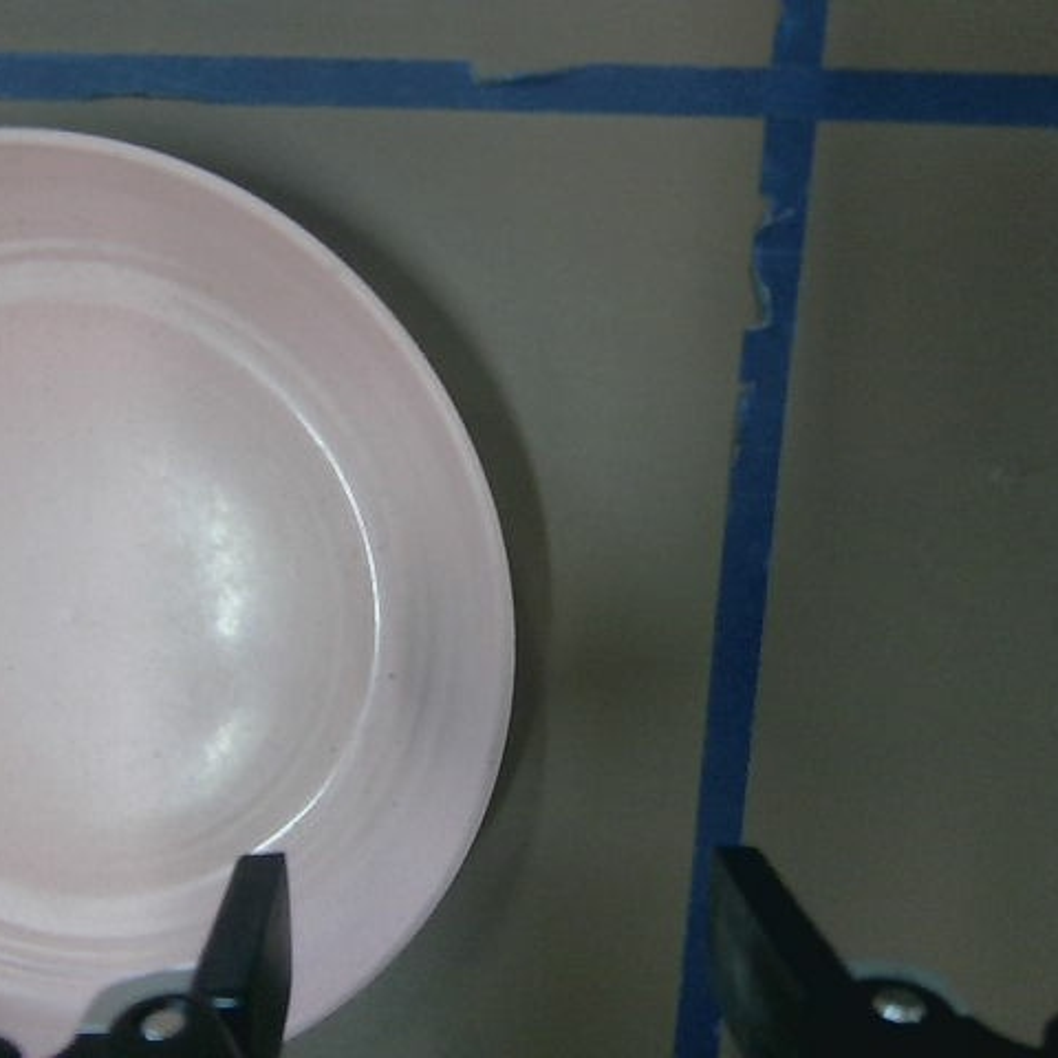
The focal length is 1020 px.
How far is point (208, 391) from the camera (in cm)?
22.1
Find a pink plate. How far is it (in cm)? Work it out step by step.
Position in the image: (109, 571)
Endpoints: (109, 142), (109, 981)
Size in the image = 981 − 142 = 839 px
Real size ≈ 18.8 cm
Depth = focal length × real size / size in the image = 1020 × 18.8 / 839 = 22.9 cm
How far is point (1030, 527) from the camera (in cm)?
20.6
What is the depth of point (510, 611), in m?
0.213
